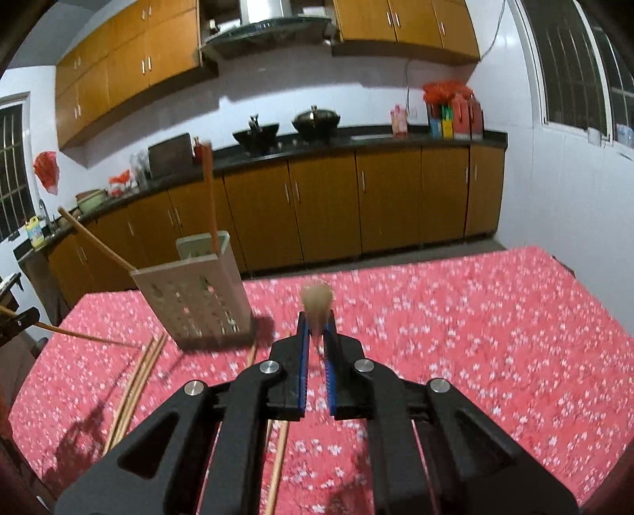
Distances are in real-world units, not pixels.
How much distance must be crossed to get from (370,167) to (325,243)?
0.54 meters

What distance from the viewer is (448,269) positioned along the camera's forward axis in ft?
1.33

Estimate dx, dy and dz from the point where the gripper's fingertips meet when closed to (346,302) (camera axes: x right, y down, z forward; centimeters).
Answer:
(4.6, 3.2, 24.1)

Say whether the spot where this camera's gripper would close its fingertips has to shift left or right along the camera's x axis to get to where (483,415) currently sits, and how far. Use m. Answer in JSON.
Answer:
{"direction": "right", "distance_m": 0.049}

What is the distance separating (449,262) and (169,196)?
1.50 metres

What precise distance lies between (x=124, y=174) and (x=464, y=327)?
2.49m

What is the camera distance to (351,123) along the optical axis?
167.1 centimetres

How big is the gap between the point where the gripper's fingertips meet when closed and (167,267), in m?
0.20

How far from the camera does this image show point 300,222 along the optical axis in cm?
144.8

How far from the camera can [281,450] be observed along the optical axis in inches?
7.13

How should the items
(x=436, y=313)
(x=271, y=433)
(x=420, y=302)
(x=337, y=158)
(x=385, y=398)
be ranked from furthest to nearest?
(x=337, y=158), (x=420, y=302), (x=436, y=313), (x=271, y=433), (x=385, y=398)

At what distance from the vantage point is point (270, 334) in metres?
0.33

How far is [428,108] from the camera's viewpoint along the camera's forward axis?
155.6cm

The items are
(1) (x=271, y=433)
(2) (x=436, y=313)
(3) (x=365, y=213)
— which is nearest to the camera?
(1) (x=271, y=433)

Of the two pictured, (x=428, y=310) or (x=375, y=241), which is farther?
(x=375, y=241)

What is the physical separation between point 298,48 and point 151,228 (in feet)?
5.57

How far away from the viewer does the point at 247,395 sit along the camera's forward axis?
64 millimetres

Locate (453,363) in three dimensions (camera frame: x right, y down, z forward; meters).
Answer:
(0.164, 0.127, 0.240)

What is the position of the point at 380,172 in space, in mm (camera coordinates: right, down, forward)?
(371, -497, 1332)

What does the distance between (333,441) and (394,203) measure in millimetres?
1422

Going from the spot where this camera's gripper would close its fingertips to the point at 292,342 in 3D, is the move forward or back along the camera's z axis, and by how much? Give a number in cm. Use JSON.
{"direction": "back", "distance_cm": 3.4}

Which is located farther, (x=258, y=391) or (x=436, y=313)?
(x=436, y=313)

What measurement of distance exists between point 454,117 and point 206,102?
189.0 centimetres

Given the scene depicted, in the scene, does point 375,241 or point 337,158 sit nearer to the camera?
point 337,158

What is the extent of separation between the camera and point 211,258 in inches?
9.47

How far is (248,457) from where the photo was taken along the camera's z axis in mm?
42

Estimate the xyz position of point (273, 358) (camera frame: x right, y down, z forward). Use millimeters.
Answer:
(-16, 38, 87)
